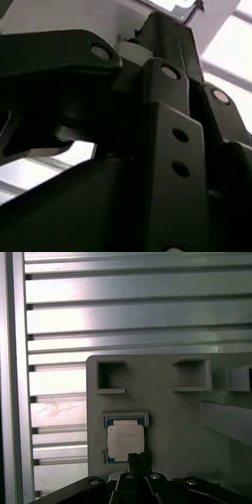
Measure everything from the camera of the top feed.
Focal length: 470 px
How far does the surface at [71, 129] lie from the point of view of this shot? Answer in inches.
4.5 in from the camera.
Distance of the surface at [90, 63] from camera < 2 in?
no
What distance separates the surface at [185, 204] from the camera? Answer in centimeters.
It's 7.9 cm away.
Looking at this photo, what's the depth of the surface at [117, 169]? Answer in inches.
Depth: 3.5 in.
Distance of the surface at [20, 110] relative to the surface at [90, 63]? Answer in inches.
I'd say 0.8 in.
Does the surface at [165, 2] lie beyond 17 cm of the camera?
yes
